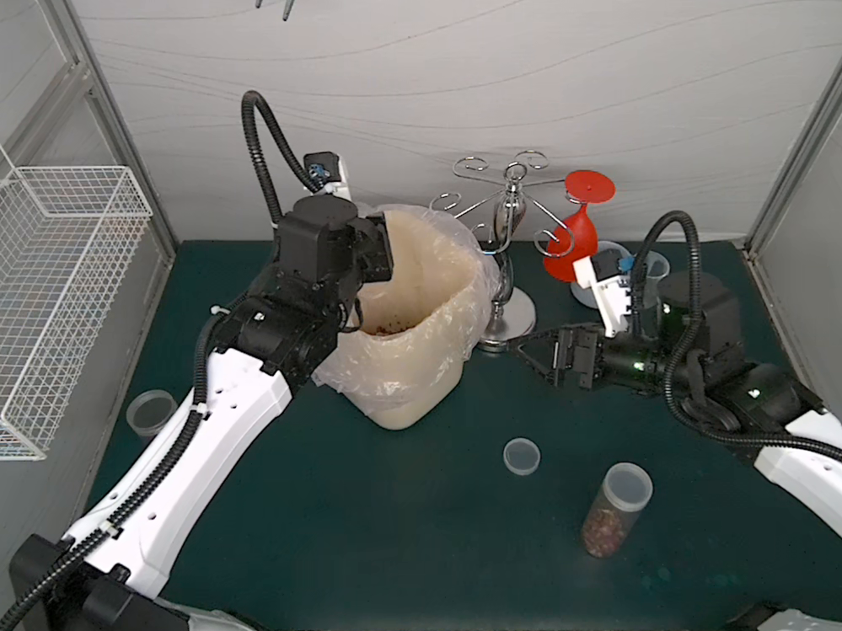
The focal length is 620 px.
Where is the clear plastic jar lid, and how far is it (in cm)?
(521, 457), 94.7 cm
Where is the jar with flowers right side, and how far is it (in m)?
(627, 487), 0.741 m
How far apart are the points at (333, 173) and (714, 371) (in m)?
0.41
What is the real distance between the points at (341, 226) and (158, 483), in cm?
24.5
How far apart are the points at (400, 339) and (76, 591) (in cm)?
41.8
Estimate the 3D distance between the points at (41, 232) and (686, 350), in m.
0.79
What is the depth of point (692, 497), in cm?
72.9
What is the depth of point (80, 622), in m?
0.43
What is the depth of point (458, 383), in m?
1.01
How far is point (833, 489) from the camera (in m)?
0.48
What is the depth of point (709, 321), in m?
0.54
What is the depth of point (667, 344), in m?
0.58
